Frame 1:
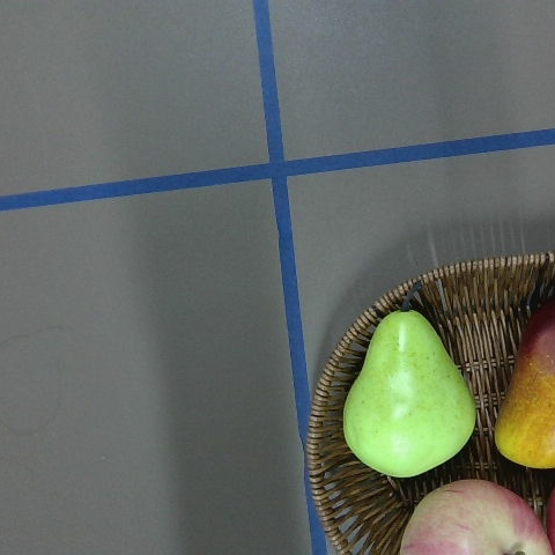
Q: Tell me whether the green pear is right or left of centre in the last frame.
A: Right.
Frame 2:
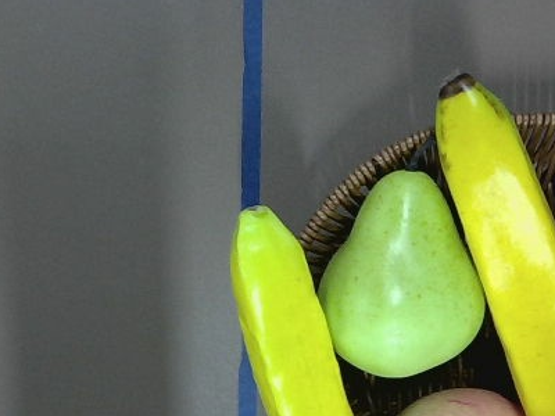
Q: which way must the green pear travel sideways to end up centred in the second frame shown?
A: Left.
